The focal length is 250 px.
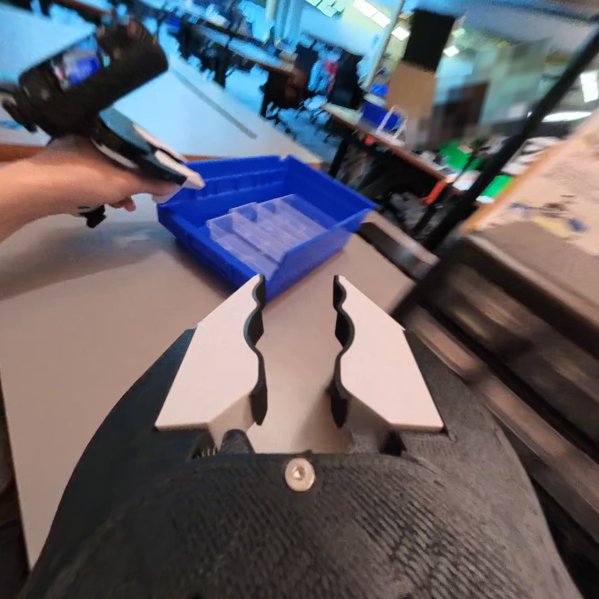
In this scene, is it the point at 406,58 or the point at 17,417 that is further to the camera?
the point at 406,58

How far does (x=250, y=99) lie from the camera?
4.07 meters

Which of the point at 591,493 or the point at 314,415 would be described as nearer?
the point at 591,493

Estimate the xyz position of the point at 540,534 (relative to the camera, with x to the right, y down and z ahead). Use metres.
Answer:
(0.043, 0.042, 0.045)

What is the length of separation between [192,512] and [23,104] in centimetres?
30.7

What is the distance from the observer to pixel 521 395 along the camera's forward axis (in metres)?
0.16

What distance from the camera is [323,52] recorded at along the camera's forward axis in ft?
14.01

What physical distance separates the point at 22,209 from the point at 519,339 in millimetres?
396

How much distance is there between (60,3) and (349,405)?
9.469 feet

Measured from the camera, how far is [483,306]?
6.26 inches

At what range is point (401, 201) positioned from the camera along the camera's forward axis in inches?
114.16

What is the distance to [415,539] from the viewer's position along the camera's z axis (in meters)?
0.04

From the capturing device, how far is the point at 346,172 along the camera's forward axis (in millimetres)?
2593

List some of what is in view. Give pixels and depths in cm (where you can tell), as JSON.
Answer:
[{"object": "dark cabinet", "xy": [518, 324], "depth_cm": 14.8}, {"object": "black pole", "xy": [518, 136]}, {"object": "drawers", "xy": [259, 233], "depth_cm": 40.8}]

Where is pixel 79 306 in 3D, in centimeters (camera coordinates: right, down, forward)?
(-23.6, 0.8, 26.9)

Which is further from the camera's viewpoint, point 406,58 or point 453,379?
point 406,58

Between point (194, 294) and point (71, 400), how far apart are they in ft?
0.52

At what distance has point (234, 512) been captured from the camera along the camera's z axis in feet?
0.15
